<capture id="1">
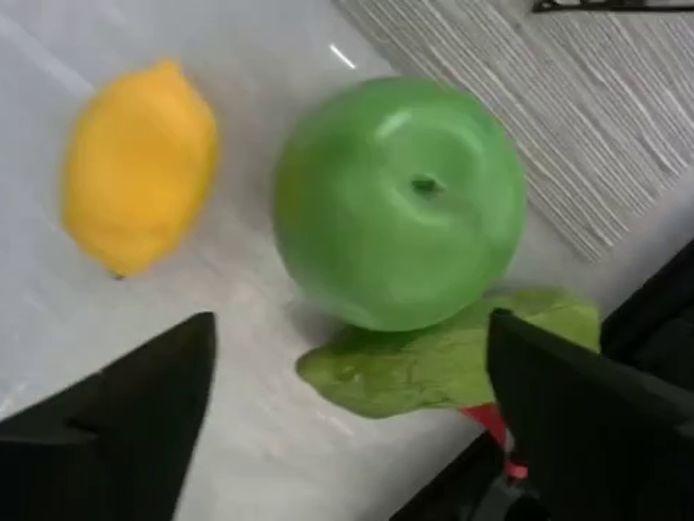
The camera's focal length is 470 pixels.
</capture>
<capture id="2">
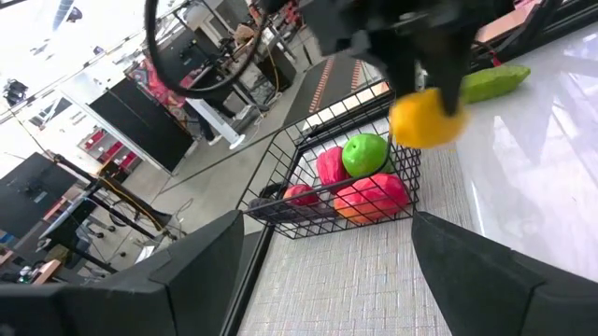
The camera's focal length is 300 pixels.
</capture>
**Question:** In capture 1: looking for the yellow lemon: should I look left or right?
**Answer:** left

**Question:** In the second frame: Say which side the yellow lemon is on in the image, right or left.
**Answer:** right

